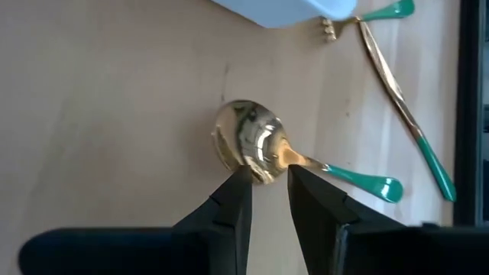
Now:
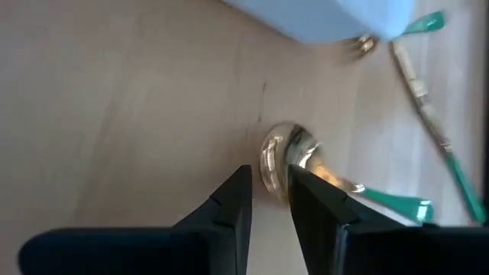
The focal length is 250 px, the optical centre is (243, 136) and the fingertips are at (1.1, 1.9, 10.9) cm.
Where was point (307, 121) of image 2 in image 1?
[271, 103]
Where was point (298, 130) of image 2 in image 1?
[254, 105]
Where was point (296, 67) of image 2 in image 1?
[258, 50]
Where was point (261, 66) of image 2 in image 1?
[222, 49]
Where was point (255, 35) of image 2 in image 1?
[215, 18]
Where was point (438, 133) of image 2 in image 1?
[408, 118]
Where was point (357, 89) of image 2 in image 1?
[324, 73]
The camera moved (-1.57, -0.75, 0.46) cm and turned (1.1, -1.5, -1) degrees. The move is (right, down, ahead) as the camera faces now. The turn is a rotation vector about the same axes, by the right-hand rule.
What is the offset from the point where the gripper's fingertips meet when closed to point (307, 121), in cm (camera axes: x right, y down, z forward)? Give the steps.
In image 1: (271, 103)
Lens distortion: small
Without the rotation = (271, 103) rotated by (-1.1, 1.5, 1) degrees = (278, 108)
Shift in x = 278 - 307 = -29 px
Pixels from centre = 278 - 243 = 35 px
Depth = (focal length * move right - pixels from centre * move ahead) / shift = (250 * (-1.57) - 35 * 0.46) / (-29) = (-392.5 - 16.1) / (-29) = -408.6 / (-29) = 14.1 cm
Right of the camera = (x - centre x) * depth / focal length = (307 - 243) * 14.1 / 250 = 3.6 cm
Down from the camera = (y - centre y) * depth / focal length = (121 - 136) * 14.1 / 250 = -0.8 cm
Offset = (right, down, depth) - fingertips = (3.6, -0.8, 14.1) - (1.1, 1.9, 10.9) = (2.5, -2.7, 3.2) cm
Would the fingertips close on that exact spot? no
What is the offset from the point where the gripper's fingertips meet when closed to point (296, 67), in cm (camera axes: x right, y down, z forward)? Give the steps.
In image 1: (258, 50)
Lens distortion: small
Without the rotation = (258, 50) rotated by (-1.1, 1.5, 1) degrees = (266, 55)
Shift in x = 266 - 296 = -30 px
Pixels from centre = 266 - 243 = 23 px
Depth = (focal length * move right - pixels from centre * move ahead) / shift = (250 * (-1.57) - 23 * 0.46) / (-30) = (-392.5 - 10.58) / (-30) = -403.08 / (-30) = 13.4 cm
Right of the camera = (x - centre x) * depth / focal length = (296 - 243) * 13.4 / 250 = 2.8 cm
Down from the camera = (y - centre y) * depth / focal length = (67 - 136) * 13.4 / 250 = -3.7 cm
Offset = (right, down, depth) - fingertips = (2.8, -3.7, 13.4) - (1.1, 1.9, 10.9) = (1.7, -5.6, 2.5) cm
Would the fingertips close on that exact spot? no
